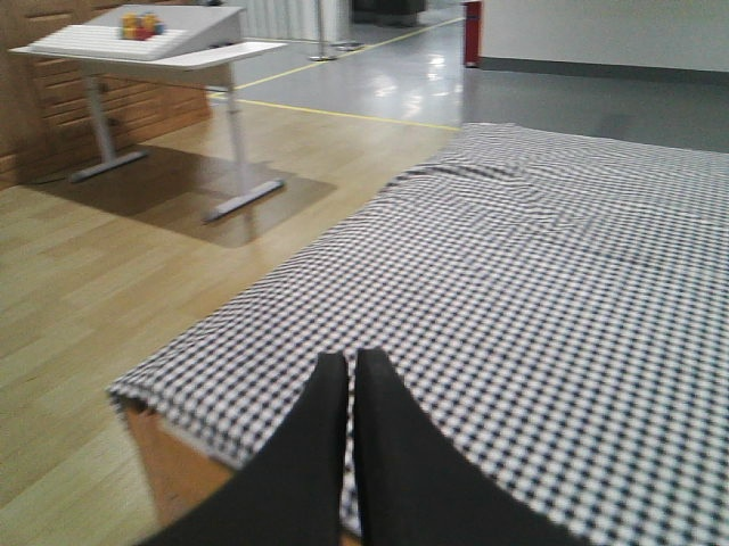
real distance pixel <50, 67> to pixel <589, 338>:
9.9 feet
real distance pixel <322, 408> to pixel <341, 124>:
12.1 feet
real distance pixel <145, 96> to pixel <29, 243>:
4.8 feet
